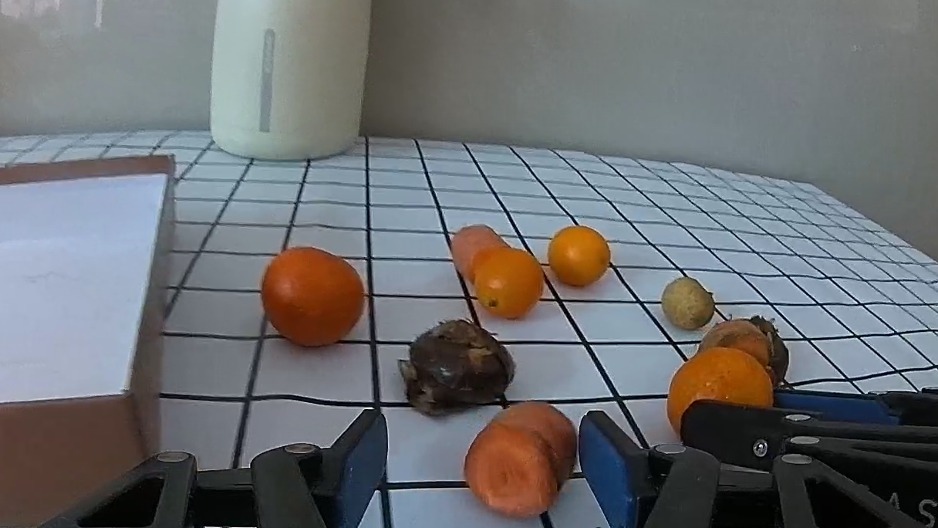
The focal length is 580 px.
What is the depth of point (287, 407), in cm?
19.5
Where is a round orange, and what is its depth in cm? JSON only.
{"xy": [312, 289], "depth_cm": 21.3}
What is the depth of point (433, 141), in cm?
55.5
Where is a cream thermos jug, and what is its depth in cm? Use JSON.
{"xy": [290, 49], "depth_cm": 39.8}
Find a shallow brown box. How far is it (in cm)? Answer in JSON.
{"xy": [15, 460], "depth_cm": 10.8}
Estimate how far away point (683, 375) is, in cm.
19.9
